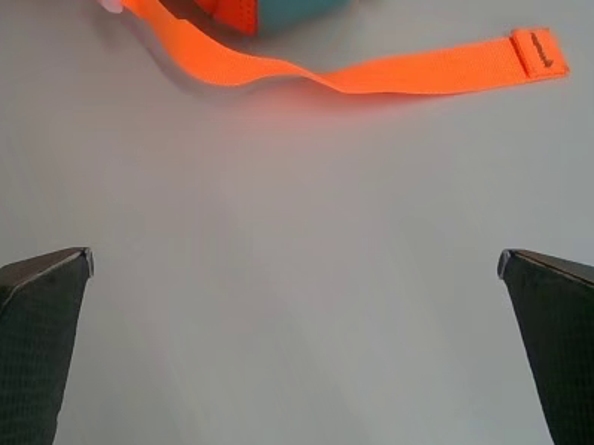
Q1. So how far away from us is the point at column 215, row 115 in this picture, in cm? Round it.
A1. Along the camera's viewing axis, the point at column 215, row 115 is 23 centimetres out.

Q2. Give me the range from the camera to the point at column 301, row 241. In cm, please. Round it.
A2. The scene depth at the point at column 301, row 241 is 20 centimetres.

Q3. Is the distance from the camera to the point at column 561, row 314 greater than the distance to the point at column 356, row 235?
A3. no

